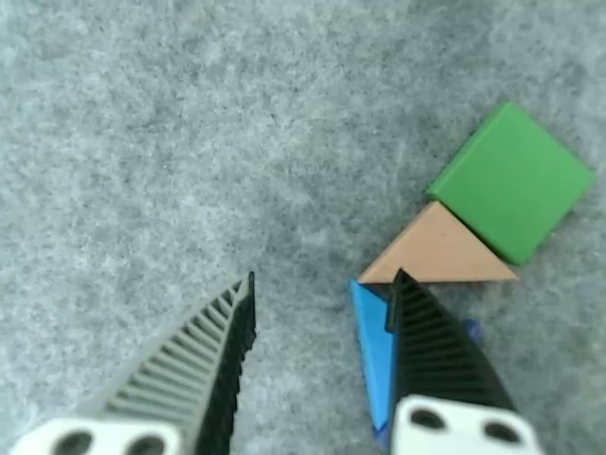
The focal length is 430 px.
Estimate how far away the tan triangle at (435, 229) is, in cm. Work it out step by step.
Physical span: about 2.4 cm
Edge pixels: (435, 201), (437, 281)
Apparent span = sqrt((437 - 435)^2 + (281 - 201)^2) = 80 px
Distance from the camera = focal length * physical span / apparent span = 430 * 2.4 / 80 = 12.9 cm
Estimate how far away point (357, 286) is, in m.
0.13
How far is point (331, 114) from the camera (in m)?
0.13
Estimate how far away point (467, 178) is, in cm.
12.6
